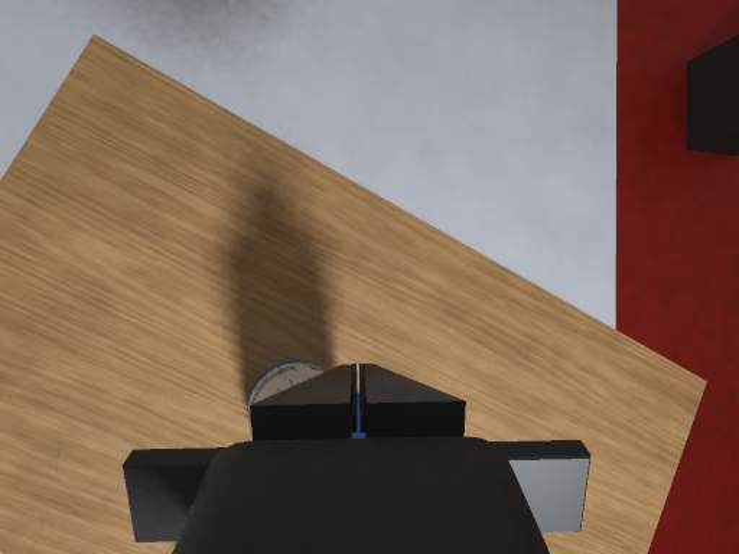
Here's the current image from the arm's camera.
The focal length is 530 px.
1. How far are the fingers' ends from point 687,391? Give it in millimetres. Format: JSON
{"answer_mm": 436}
2. Exercise: find the lateral displacement from the fingertips to point 3,295. Give it in millimetres. Format: JSON Use signs: + is left.
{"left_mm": 225}
3. Approach-axis distance from fingertips to point 186,352, please. Give it in millimetres. Format: JSON
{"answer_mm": 196}
4. Does point 186,352 lie left or right of the jaws? Format: JSON
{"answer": "left"}
